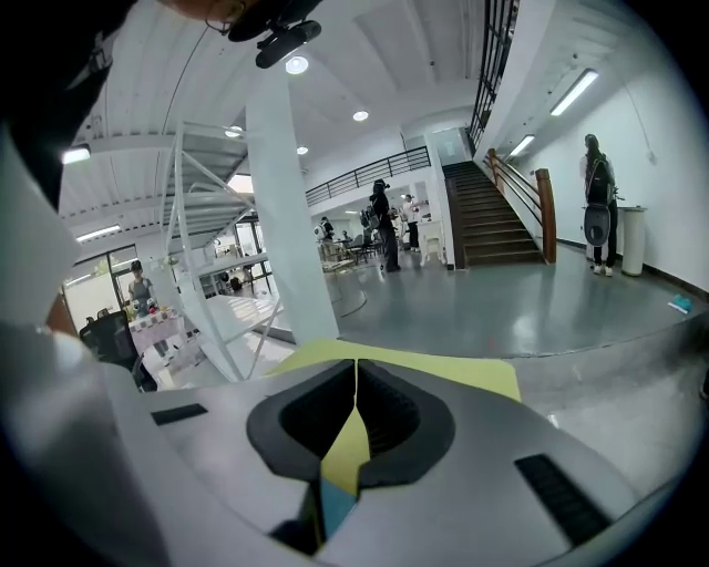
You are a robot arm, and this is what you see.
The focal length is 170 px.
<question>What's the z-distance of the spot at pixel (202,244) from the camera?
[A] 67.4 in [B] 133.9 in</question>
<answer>A</answer>
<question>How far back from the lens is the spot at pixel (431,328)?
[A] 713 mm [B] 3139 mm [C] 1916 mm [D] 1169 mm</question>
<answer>D</answer>
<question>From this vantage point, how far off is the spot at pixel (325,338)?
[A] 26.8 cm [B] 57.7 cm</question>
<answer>B</answer>
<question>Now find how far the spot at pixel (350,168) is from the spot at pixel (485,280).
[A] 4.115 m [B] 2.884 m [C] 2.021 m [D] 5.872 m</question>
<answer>D</answer>
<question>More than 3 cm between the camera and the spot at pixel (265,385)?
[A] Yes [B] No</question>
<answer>A</answer>
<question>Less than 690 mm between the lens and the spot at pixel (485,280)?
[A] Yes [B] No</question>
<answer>B</answer>
